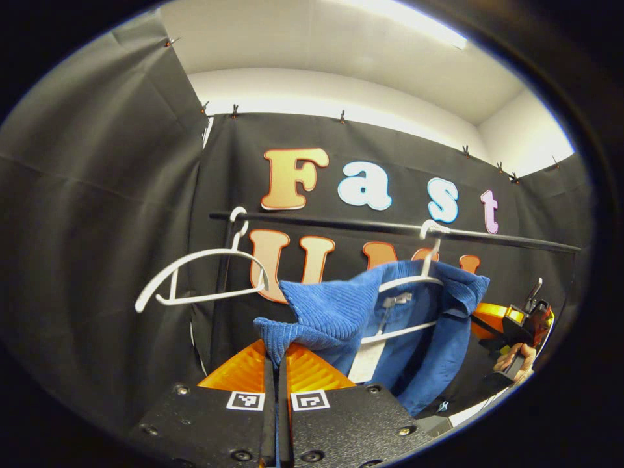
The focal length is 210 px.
Looking at this photo, what's the depth of the point at (x=290, y=276)? A rough figure will do. Reply in plain English.
From the viewpoint of this photo, the point at (x=290, y=276) is 79 centimetres away.
Let me check the distance from the point at (x=230, y=344) to the point at (x=143, y=205). A rough figure will do. Reply in plain English.
Going straight from the point at (x=230, y=344) to the point at (x=143, y=205) covers 77 centimetres.
Report the depth value at the point at (x=230, y=344). A rough figure will do. Reply in plain English.
The point at (x=230, y=344) is at a depth of 79 centimetres.
